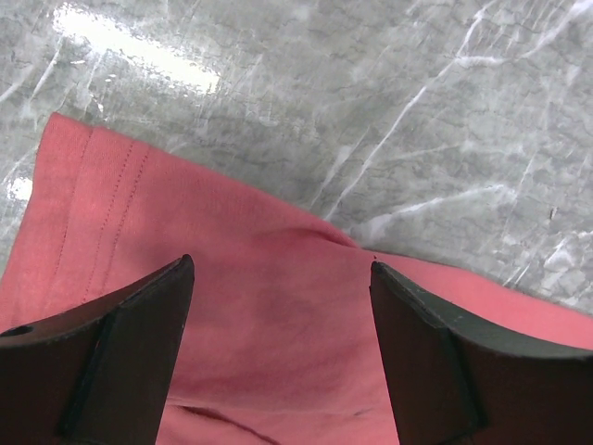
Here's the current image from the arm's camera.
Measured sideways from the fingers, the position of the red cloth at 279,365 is 0.2 centimetres to the left.
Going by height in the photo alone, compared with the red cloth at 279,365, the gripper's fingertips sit higher.
